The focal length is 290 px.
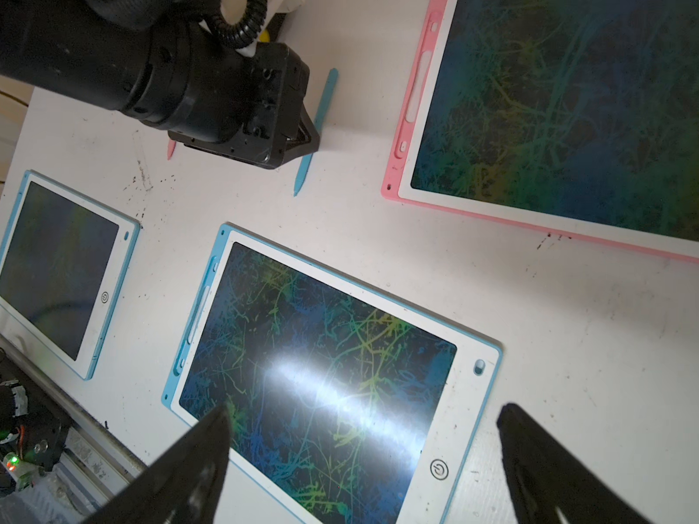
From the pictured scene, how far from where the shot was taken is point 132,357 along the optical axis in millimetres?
342

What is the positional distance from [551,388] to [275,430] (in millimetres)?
221

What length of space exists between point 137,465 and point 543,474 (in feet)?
1.348

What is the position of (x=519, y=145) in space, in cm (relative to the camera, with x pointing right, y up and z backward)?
(12.6, 8.0, -21.3)

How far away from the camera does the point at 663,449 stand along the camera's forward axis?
0.561 ft

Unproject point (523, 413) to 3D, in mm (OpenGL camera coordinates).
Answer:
(53, -43, -89)

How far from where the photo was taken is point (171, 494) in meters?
0.072

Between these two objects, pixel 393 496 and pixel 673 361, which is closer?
pixel 673 361

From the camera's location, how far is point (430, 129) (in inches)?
9.41

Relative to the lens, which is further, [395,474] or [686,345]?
[395,474]

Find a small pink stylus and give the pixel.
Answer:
(171, 149)

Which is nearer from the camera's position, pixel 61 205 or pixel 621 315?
pixel 621 315

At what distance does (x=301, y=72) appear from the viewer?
196 mm

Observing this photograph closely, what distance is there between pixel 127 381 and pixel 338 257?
11.29 inches

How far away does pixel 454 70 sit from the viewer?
9.31 inches

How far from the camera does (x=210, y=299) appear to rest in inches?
12.04

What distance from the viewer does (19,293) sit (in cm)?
43.3

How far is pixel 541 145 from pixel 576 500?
21.2cm
